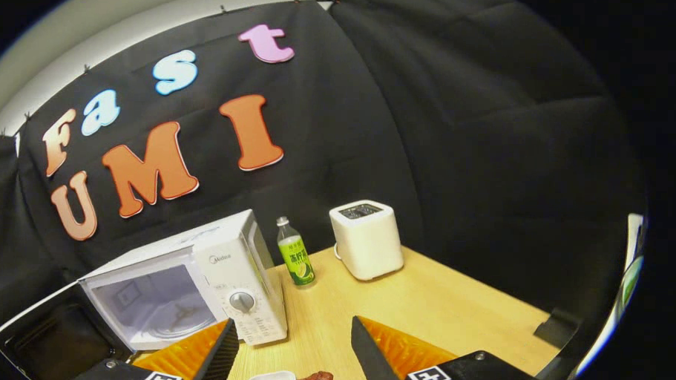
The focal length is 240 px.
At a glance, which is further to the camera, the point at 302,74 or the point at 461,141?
the point at 302,74

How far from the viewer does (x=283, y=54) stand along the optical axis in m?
0.840

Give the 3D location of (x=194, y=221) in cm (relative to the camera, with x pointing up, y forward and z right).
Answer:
(-12.2, 74.0, -51.8)

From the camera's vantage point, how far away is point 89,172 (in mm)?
577

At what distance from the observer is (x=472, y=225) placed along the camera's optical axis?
2.627ft

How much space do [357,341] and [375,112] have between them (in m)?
0.953

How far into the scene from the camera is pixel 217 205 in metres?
0.767

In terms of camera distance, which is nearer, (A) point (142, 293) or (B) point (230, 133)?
(A) point (142, 293)

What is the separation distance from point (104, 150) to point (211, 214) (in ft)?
1.945

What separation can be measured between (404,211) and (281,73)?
0.816 m

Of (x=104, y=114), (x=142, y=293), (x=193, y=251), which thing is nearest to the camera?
(x=193, y=251)

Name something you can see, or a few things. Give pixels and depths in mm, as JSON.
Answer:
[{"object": "light wooden desk", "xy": [429, 300], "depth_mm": 389}, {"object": "white toaster", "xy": [365, 239], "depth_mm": 507}]

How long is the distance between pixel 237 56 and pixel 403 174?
0.883 m

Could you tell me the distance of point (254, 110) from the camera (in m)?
0.802

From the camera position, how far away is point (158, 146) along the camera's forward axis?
68.4 centimetres

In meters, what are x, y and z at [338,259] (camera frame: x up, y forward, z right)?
(-0.239, 0.701, 0.005)

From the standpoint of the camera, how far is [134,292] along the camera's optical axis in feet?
1.350

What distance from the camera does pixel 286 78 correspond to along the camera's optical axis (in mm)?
844
